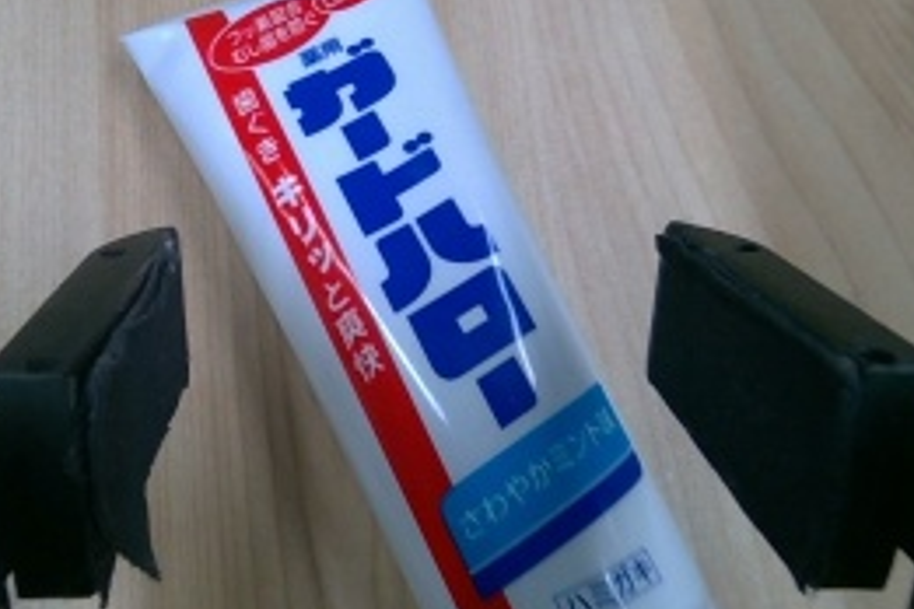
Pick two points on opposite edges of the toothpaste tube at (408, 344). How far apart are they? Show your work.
Real span ≈ 4.0 cm
Edges: (316, 388), (548, 280)
Span in pixels = √((548 − 316)² + (388 − 280)²) = 256 px
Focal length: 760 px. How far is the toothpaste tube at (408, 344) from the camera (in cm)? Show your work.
Depth = focal length × real span / span in pixels = 760 × 4.0 / 256 = 11.9 cm
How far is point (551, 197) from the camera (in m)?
0.16
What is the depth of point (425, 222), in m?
0.12
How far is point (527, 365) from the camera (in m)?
0.11
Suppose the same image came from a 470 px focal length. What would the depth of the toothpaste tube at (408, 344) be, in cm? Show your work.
Depth = focal length × real span / span in pixels = 470 × 4.0 / 256 = 7.3 cm
